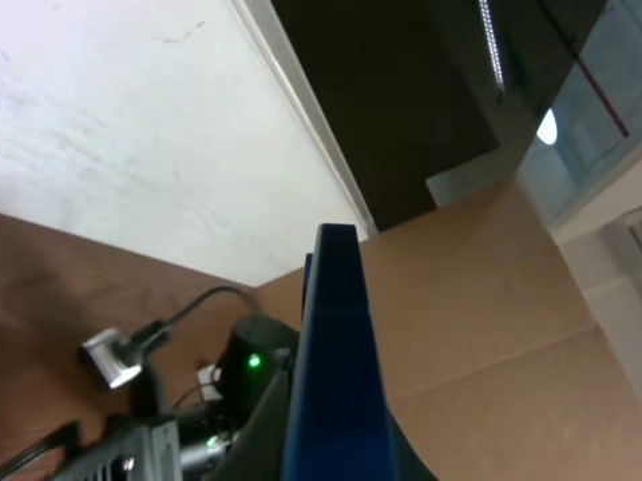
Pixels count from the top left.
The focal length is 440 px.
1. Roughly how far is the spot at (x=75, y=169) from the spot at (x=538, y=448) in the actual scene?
It's about 1.041m.
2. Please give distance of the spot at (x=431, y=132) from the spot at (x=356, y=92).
My estimate is 0.273m.
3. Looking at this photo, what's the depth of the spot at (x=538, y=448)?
Depth: 0.951m.
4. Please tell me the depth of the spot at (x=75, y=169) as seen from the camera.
About 0.473m.
